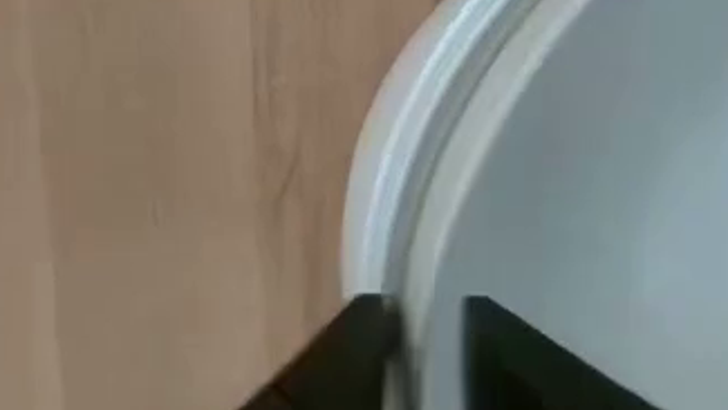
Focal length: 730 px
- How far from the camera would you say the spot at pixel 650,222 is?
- 13.7 cm
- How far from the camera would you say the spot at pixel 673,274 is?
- 14.1 cm
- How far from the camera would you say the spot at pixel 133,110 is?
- 16.4 cm
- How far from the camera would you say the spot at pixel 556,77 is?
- 11.5 cm
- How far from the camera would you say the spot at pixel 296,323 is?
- 18.7 cm
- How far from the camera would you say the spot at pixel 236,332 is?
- 18.3 cm
